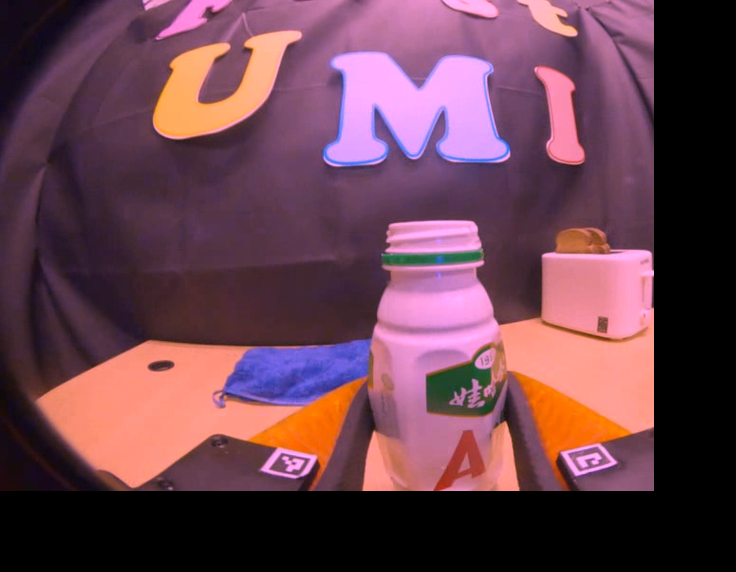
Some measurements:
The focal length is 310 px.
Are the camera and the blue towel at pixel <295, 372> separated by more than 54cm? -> No.
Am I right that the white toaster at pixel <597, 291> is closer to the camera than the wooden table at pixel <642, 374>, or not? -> No.
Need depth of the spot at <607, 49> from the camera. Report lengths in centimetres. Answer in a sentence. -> I'd say 58.3cm.
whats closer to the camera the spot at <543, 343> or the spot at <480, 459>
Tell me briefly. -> The spot at <480, 459>, by the look of it.
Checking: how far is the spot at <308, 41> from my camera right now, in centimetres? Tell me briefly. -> 57.4cm or so.
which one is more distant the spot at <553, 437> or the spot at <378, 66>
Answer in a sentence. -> The spot at <378, 66> is further.
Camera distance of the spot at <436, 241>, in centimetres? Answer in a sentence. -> The depth is 9.7cm.
